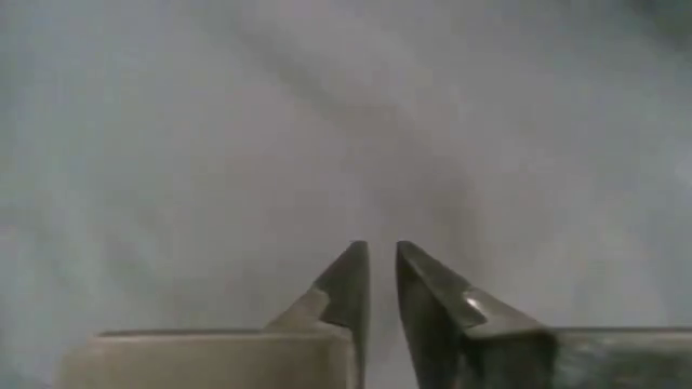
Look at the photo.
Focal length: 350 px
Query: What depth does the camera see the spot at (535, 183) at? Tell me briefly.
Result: The spot at (535, 183) sits 0.134 m from the camera.
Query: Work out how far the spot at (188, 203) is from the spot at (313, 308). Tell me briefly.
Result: Straight-line distance, the spot at (188, 203) to the spot at (313, 308): 0.079 m.
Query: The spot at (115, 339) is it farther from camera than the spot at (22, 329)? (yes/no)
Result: No
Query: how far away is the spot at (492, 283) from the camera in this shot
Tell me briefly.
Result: The camera sees the spot at (492, 283) at a depth of 0.131 m.
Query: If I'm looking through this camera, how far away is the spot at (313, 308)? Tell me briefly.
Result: The estimated depth of the spot at (313, 308) from the camera is 0.065 m.
